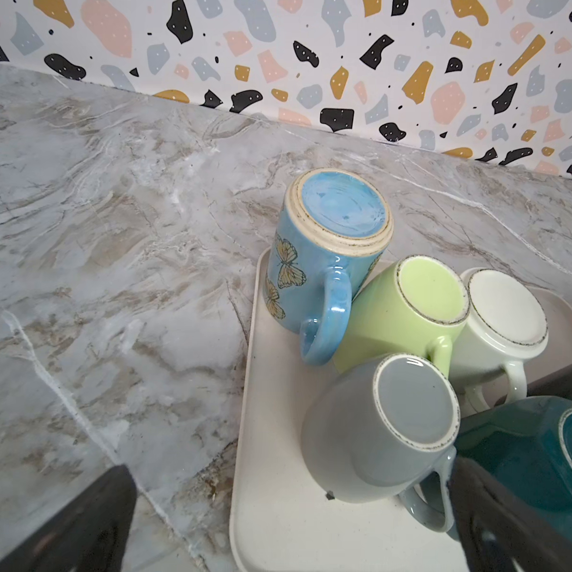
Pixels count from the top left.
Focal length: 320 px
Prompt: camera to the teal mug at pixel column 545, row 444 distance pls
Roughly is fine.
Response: The camera is 0.17 m from the teal mug at pixel column 545, row 444.

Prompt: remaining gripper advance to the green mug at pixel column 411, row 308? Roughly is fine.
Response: I'd say 0.12 m.

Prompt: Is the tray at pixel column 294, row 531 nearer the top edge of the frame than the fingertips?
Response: No.

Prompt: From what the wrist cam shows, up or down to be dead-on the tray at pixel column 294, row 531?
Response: Down, in the camera frame.

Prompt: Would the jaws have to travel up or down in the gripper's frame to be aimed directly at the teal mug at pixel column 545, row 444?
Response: In the gripper frame, pointing straight at the teal mug at pixel column 545, row 444 requires the gripper to move down.

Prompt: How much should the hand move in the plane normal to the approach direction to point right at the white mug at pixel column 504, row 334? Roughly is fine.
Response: To line the gripper up with the white mug at pixel column 504, row 334 in its own frame, it should move 0.16 m to the right and 0.05 m down.

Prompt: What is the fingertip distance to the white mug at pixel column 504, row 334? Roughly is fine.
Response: The fingertips are 0.22 m from the white mug at pixel column 504, row 334.

